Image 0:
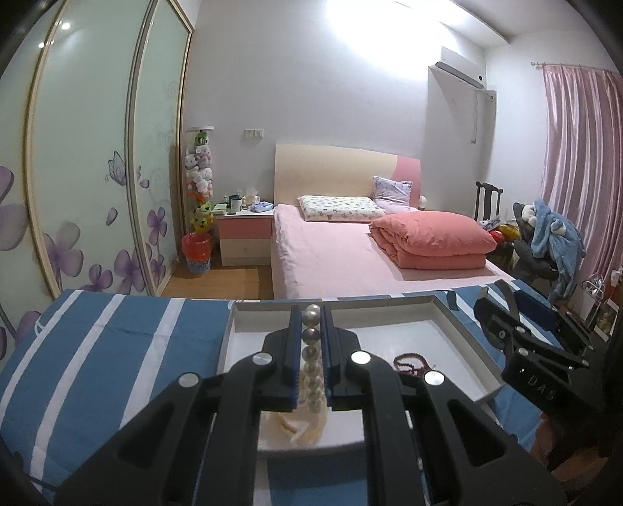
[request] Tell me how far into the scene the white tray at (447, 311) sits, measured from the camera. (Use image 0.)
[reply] About 0.3 m.
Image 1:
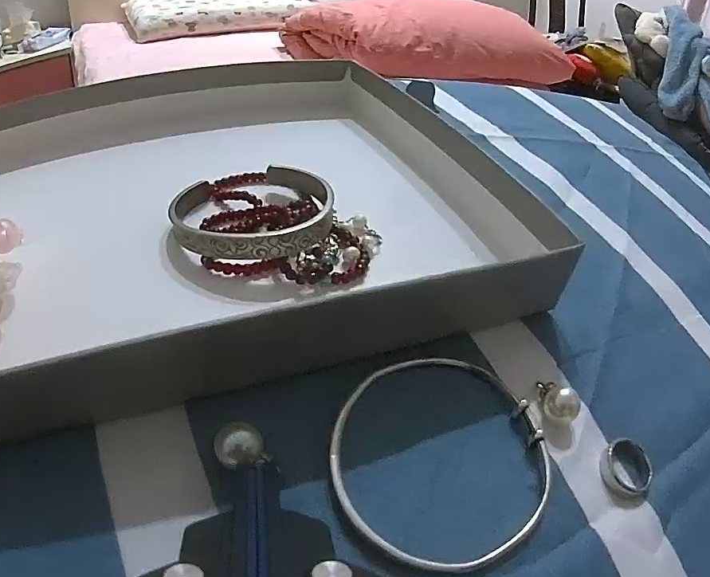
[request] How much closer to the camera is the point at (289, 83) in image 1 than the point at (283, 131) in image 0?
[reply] 1.6 m.
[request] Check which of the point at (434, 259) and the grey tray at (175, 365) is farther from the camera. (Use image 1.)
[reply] The point at (434, 259).
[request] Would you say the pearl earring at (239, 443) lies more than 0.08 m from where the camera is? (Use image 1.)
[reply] Yes.
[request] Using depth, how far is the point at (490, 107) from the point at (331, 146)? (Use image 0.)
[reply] About 2.4 m.
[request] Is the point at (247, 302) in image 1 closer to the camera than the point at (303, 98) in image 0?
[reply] Yes.
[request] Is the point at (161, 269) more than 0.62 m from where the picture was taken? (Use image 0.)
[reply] Yes.
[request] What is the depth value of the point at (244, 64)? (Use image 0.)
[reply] About 1.6 m.
